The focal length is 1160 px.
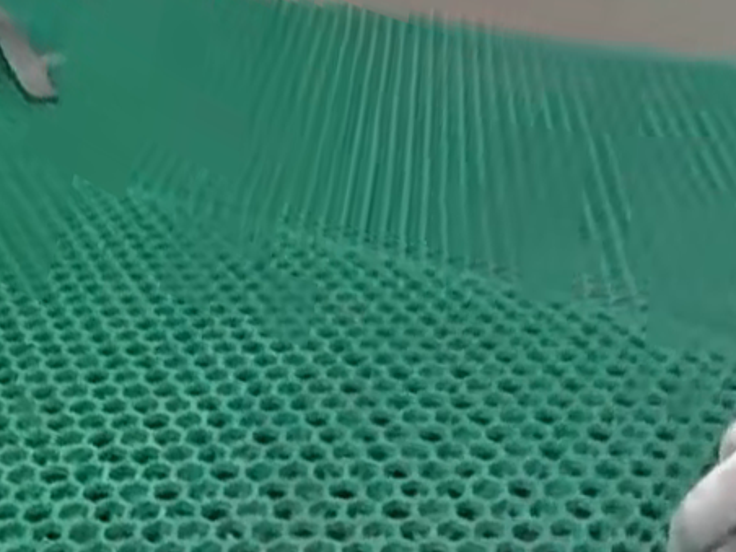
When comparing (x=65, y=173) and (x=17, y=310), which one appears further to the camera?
(x=65, y=173)

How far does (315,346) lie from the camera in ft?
1.54

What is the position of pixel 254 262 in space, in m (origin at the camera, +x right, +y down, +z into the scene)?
(-0.052, -0.006, 0.538)

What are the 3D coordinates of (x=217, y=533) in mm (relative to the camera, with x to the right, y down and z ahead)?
(-49, 83, 371)

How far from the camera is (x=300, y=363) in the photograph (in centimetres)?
45.7

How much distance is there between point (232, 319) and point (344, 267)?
0.07 metres

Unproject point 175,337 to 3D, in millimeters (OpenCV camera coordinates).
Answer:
(-80, 26, 483)

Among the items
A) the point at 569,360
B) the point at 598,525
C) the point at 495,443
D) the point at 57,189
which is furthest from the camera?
the point at 57,189

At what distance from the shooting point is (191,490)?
1.284ft

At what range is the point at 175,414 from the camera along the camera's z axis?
1.414 ft

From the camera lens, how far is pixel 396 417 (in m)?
0.42

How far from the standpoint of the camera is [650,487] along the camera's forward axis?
386mm

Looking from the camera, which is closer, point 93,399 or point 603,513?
point 603,513

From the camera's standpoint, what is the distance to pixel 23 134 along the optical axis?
2.271ft

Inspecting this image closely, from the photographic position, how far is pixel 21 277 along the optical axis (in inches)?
20.74

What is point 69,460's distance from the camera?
0.41 m

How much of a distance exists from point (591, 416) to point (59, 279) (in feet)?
0.82

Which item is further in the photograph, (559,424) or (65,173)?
(65,173)

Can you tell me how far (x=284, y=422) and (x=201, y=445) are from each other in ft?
0.10

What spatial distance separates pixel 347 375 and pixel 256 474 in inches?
2.67

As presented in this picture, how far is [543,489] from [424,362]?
0.09 meters

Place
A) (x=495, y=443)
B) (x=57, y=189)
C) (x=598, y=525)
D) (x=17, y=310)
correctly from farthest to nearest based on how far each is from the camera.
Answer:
(x=57, y=189) → (x=17, y=310) → (x=495, y=443) → (x=598, y=525)
